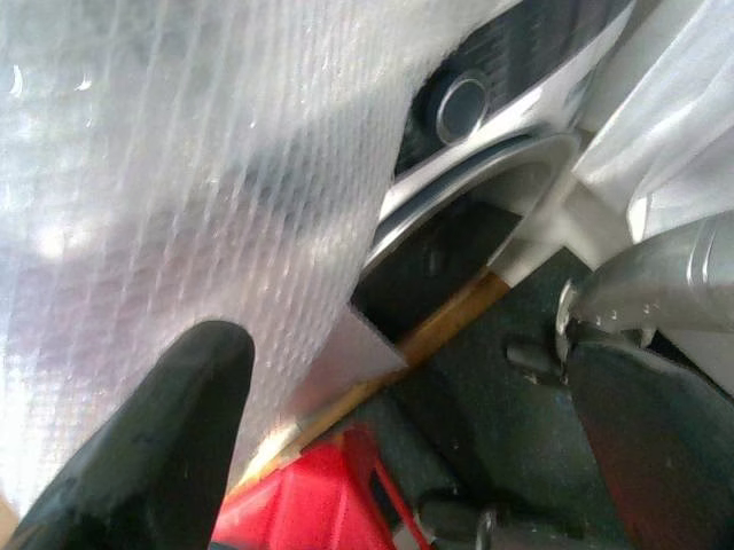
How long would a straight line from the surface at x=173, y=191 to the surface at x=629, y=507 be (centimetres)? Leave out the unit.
12.6
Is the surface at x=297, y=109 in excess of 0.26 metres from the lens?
No
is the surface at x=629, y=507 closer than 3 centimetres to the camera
No
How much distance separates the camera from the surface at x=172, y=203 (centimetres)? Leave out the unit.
12.9
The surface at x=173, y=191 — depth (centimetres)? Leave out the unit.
12.7
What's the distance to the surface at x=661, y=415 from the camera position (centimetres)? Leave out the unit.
7.2
